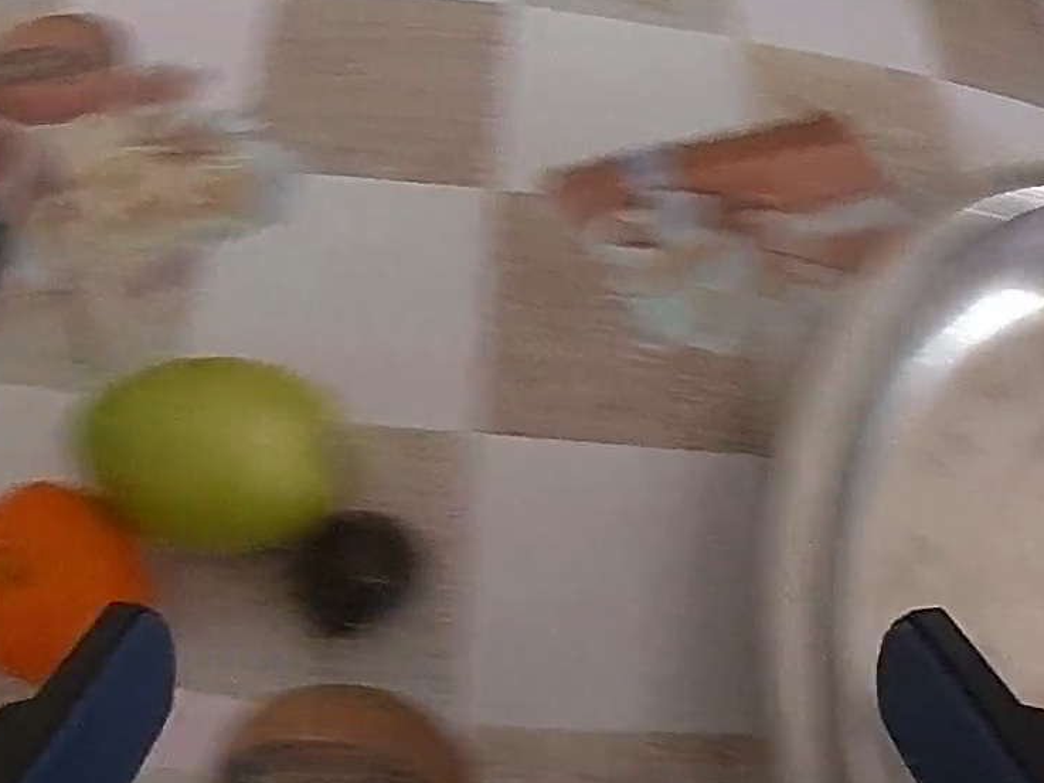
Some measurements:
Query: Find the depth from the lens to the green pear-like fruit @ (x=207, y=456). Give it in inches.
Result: 6 inches
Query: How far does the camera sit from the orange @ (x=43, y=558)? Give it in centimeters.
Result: 14 centimeters
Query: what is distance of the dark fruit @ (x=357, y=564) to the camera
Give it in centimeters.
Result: 15 centimeters
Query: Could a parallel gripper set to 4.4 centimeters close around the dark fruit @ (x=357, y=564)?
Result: yes
